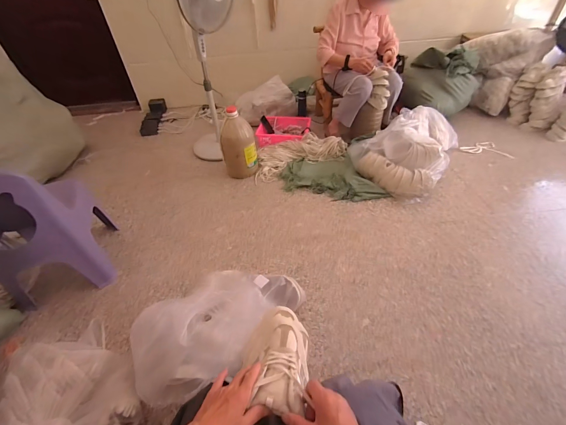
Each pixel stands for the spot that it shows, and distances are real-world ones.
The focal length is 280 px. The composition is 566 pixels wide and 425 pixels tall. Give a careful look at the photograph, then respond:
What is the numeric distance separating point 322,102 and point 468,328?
1706 millimetres

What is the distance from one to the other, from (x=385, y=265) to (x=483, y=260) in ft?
1.378

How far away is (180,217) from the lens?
58.07 inches

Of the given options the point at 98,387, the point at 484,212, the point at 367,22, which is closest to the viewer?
the point at 98,387

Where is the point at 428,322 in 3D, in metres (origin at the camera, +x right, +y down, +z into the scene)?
(0.527, 0.397, 1.012)

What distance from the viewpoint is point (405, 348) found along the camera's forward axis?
3.128ft

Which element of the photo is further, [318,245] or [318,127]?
[318,127]

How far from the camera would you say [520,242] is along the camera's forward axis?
48.97 inches

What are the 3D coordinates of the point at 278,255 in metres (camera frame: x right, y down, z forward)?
(-0.022, 0.193, 1.266)

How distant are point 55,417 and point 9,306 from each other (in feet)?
2.187

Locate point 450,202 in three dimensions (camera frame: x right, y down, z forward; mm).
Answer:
(881, -54, 1469)

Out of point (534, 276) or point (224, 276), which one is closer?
point (224, 276)

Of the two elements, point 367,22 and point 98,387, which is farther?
point 367,22

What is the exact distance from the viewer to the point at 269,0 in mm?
2022

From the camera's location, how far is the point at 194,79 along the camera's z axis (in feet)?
7.325

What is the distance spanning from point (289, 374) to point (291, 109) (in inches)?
78.93

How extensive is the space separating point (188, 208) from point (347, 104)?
1142 millimetres

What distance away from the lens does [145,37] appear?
203.7cm

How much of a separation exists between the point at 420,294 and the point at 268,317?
740 millimetres

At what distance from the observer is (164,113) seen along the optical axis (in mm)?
2313

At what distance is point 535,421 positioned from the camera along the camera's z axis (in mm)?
803

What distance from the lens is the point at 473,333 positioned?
0.980 metres

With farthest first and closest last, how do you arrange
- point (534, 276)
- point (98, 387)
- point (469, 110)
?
point (469, 110), point (534, 276), point (98, 387)
